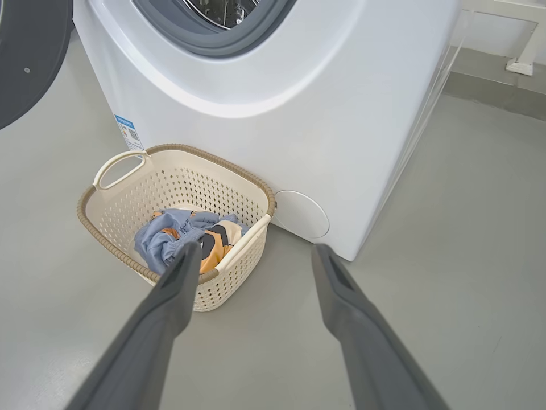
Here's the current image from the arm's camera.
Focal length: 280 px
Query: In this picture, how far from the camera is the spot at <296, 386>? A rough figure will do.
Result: 36 cm
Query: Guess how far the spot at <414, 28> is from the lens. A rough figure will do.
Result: 22 cm
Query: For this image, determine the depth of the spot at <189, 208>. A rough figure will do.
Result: 56 cm
